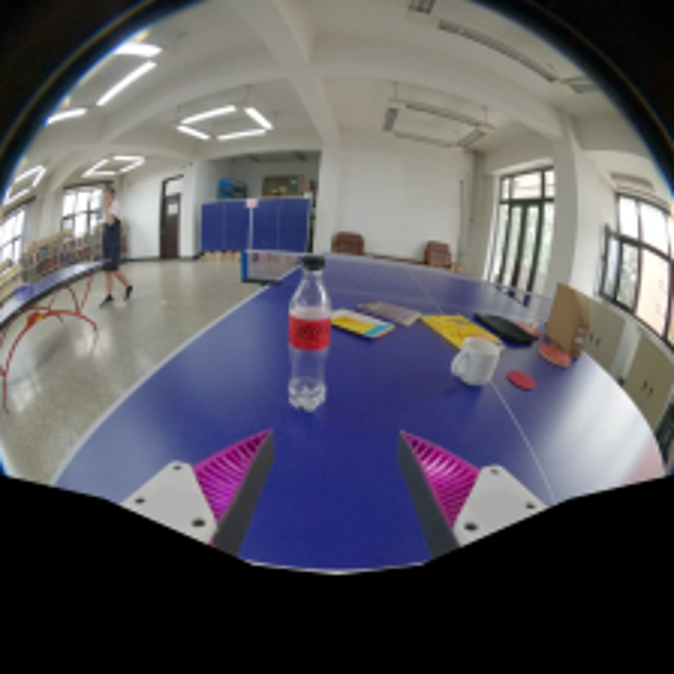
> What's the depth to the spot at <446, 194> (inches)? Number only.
209.8
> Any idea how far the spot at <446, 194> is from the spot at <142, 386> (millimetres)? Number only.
6794
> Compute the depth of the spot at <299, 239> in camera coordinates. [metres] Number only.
5.817
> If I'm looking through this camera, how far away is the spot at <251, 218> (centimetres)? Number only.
571.4
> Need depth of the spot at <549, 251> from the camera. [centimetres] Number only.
314.1
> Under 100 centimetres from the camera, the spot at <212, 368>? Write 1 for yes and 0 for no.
1
